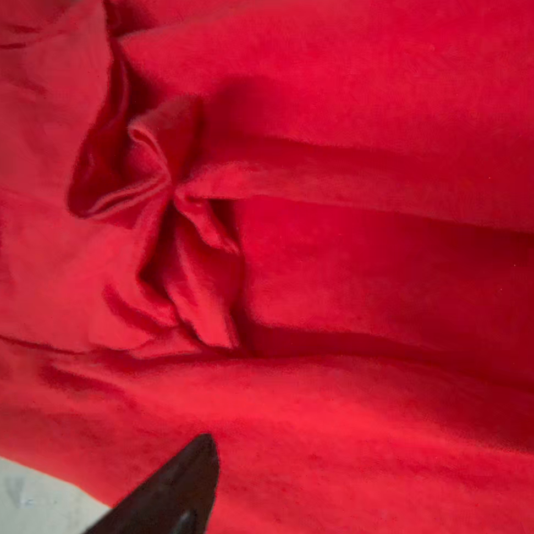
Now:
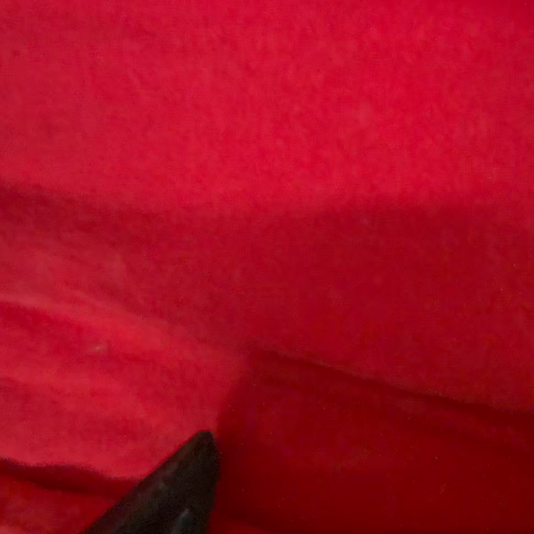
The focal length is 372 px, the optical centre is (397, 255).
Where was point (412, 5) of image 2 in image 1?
out of view
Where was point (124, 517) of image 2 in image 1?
on the gripper
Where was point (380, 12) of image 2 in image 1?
out of view
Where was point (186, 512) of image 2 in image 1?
on the gripper
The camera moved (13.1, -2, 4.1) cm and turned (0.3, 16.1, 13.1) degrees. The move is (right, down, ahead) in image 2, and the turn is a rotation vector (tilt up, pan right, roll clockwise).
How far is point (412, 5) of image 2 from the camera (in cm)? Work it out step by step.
Same point in image 1: out of view, so can't triangulate
Estimated depth ≈ 8.7 cm
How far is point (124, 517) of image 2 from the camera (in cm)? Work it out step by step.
Same point in image 1: it moves with the camera, so can't triangulate
Estimated depth ≈ 6.8 cm
